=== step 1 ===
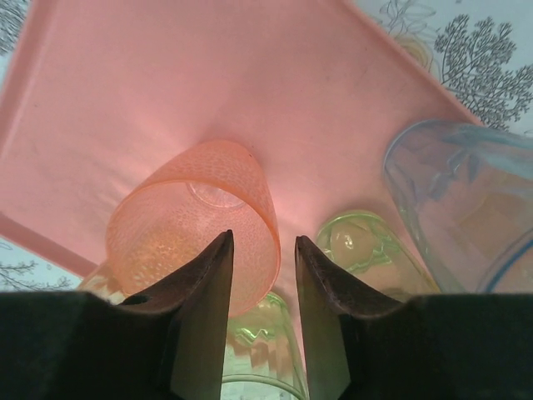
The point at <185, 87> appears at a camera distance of 0.21 meters.
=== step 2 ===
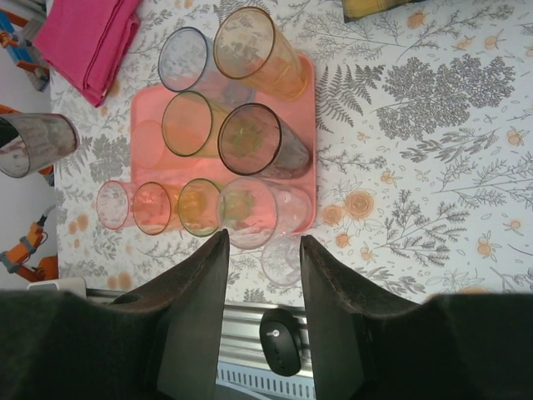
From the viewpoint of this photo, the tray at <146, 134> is 0.64 meters away.
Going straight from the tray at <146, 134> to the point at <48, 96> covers 0.44 meters.
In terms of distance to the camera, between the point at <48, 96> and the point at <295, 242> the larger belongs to the point at <48, 96>.
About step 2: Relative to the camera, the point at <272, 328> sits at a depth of 0.48 meters.
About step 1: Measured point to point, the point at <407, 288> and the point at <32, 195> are 0.31 meters apart.
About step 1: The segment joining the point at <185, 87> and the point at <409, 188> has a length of 0.15 meters.
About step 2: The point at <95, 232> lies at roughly 0.71 meters from the camera.
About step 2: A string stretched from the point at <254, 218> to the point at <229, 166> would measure 0.07 meters.
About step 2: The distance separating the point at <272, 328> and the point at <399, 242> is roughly 0.22 meters.
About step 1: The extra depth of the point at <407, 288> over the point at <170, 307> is 0.21 meters.
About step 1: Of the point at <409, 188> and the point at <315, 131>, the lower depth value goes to the point at <409, 188>.
